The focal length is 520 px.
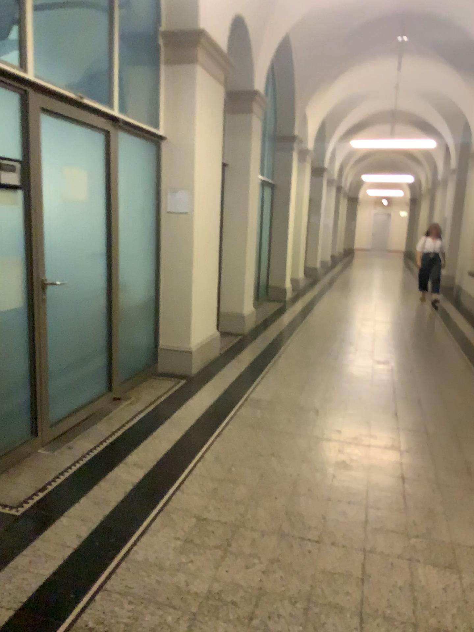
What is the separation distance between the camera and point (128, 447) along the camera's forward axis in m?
3.38

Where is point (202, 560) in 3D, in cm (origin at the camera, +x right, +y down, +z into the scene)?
(-15, 110, 226)

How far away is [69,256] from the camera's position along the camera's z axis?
3.45 m

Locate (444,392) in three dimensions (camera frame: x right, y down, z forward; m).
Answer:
(1.92, 0.77, 4.75)

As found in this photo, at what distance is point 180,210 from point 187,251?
15.4 inches

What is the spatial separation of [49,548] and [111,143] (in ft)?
8.98

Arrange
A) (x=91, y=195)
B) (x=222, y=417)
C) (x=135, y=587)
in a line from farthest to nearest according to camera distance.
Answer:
1. (x=222, y=417)
2. (x=91, y=195)
3. (x=135, y=587)

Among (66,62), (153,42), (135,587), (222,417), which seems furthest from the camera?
(153,42)

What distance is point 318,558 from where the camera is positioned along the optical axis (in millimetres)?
2318

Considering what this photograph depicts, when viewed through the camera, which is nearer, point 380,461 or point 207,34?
point 380,461

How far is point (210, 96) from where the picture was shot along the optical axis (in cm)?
478

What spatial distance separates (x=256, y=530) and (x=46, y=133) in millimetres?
2571

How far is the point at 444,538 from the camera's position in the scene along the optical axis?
251cm

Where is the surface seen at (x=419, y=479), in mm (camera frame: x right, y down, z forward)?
(1106, 1023, 3105)

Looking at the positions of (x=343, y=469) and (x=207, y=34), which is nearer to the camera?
(x=343, y=469)

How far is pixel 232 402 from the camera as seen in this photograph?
4285mm

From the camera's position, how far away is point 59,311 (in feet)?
11.1

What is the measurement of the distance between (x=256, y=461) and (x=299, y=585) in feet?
3.70

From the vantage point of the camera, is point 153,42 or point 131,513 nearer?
point 131,513

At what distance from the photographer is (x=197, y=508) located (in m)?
2.67

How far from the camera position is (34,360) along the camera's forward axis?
3.08 m

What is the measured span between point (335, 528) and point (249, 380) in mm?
2372

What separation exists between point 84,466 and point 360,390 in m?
2.64
